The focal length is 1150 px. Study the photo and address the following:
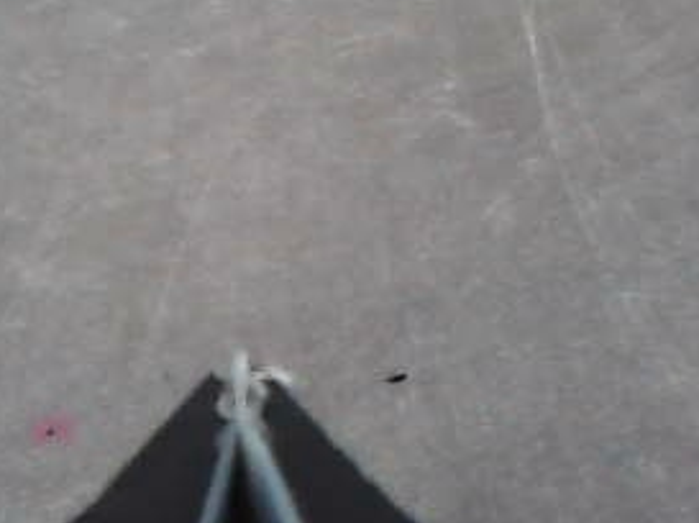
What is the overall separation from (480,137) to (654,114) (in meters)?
0.055

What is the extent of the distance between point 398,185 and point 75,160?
11.3cm

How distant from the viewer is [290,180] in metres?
0.367

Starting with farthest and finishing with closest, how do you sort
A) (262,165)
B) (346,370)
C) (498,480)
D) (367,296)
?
1. (262,165)
2. (367,296)
3. (346,370)
4. (498,480)

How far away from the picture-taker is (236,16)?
18.18 inches

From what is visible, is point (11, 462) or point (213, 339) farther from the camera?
point (213, 339)

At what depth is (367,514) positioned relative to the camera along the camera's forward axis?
0.317 ft

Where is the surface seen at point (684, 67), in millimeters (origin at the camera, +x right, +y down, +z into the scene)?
(112, -65, 396)

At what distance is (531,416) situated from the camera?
0.923ft

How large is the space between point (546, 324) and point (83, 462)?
4.82 inches

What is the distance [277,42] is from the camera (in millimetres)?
440

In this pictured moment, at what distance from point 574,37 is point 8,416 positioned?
0.796 feet

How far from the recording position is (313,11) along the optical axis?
1.507 ft

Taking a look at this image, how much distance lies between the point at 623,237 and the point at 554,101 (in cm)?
7.4

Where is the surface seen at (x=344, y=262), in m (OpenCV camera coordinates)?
(-0.002, 0.000, 0.332)

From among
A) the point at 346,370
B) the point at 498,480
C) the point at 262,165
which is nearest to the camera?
the point at 498,480

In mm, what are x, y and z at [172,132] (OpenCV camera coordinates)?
(-61, -45, 396)

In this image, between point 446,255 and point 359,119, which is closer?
point 446,255

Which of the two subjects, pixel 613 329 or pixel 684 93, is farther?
pixel 684 93

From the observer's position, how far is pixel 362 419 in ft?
0.935

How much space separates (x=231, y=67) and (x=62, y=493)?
20.2cm

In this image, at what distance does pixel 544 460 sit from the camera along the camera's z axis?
271 millimetres

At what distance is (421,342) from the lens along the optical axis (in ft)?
0.998
